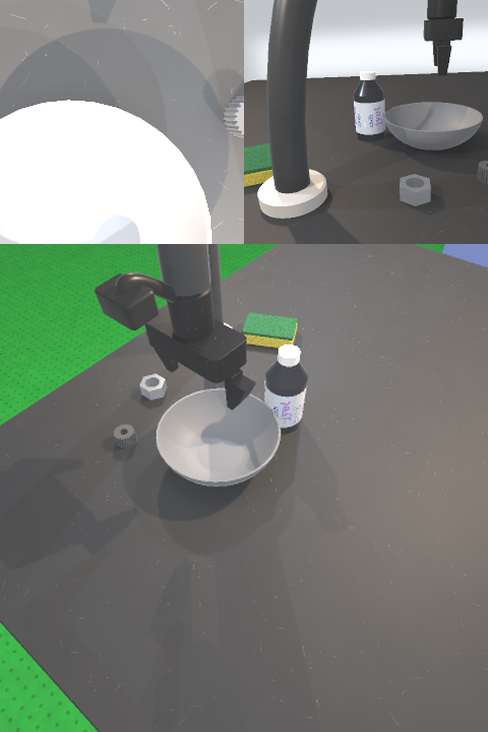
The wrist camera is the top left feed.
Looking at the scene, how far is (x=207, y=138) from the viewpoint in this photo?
27.3 centimetres

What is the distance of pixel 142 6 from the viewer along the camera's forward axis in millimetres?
265

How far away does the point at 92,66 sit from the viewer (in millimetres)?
263

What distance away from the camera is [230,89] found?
10.78 inches

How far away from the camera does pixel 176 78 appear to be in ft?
0.884

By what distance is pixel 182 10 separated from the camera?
268 mm

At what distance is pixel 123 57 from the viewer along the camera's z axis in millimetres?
265
